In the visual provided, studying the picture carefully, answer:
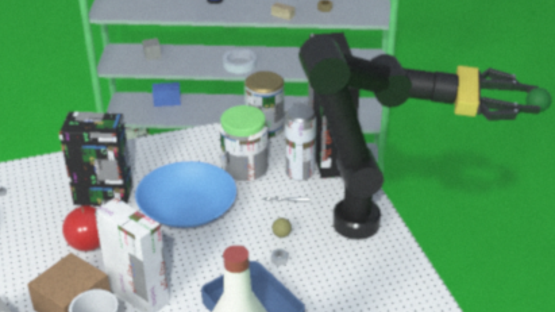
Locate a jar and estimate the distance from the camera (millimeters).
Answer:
(243, 143), 1535 millimeters

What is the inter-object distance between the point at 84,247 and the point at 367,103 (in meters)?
1.549

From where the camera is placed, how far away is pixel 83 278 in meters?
1.323

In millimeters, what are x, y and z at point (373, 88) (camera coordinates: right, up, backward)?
(149, 104, -1381)

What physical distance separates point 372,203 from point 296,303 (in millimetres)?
250

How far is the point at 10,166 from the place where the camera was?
1.636 metres

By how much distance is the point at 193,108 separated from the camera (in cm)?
279.7

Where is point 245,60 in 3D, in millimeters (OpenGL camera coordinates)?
(-97, 287, -2686)

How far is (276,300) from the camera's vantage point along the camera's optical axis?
4.462 feet

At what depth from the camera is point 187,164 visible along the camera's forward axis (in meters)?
1.585

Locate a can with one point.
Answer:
[300,142]

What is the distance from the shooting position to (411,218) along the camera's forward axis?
115.40 inches

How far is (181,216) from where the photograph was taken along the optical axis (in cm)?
151.6

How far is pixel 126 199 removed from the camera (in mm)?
1537

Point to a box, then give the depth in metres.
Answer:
[96, 157], 1.479 metres
